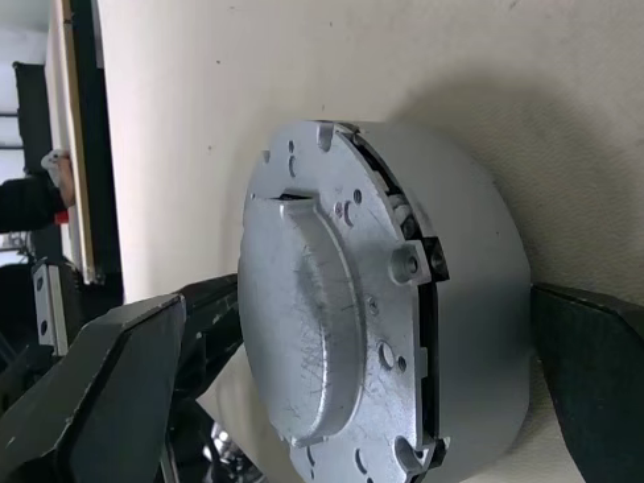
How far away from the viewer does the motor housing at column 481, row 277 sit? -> 3.5 inches.
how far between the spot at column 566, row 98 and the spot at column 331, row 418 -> 3.0 inches.
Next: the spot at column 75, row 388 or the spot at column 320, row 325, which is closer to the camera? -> The spot at column 75, row 388.
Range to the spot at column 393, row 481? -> 3.6 inches.
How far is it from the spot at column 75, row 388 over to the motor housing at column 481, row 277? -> 2.5 inches.
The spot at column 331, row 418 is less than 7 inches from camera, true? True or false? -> True.
